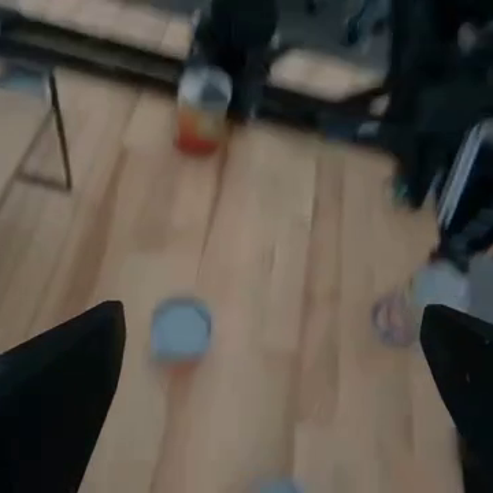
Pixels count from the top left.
Planning a pinch grasp: is the silvery-topped can seen at x=180, y=330 narrower than the 30 mm finger gap? True or false?

False.

